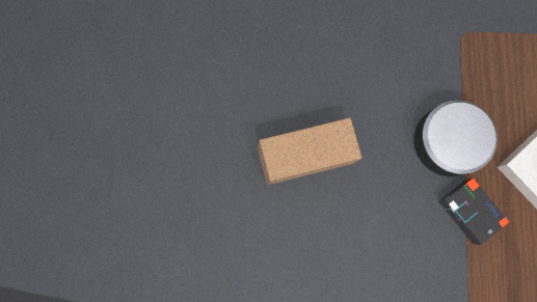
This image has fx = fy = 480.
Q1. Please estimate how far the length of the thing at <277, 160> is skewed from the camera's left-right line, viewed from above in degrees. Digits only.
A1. 15

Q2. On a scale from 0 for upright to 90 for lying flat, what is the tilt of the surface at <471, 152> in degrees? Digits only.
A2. 90

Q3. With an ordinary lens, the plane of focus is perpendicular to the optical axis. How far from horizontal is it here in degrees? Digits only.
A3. 12

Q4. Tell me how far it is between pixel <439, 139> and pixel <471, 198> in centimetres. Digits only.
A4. 7.8

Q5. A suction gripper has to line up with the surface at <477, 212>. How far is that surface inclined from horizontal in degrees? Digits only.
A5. 0

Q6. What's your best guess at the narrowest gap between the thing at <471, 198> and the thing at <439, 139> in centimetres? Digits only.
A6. 0.6

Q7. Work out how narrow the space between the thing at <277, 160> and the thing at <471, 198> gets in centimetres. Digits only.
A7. 10.9

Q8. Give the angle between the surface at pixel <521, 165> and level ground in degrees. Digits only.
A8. 0

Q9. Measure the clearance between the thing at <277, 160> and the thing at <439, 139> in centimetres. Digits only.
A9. 7.5

